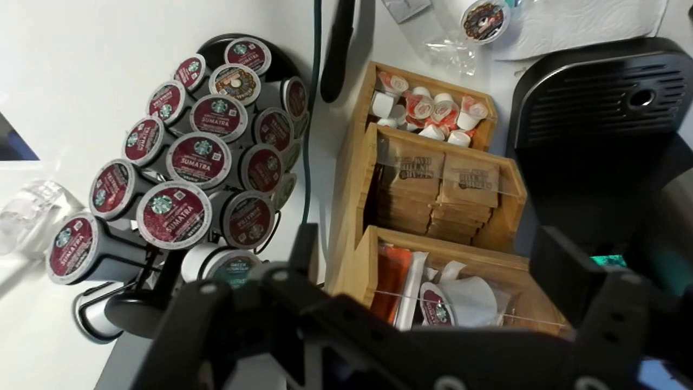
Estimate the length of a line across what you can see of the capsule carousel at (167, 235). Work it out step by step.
Real size ~ 36.9 cm
Opposite edges: (98, 342), (285, 55)
Apparent size = sqrt((285 - 98)**2 + (342 - 55)**2) = 343 px
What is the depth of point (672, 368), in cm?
11.4
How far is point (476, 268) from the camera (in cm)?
34.2
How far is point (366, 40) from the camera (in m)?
0.487
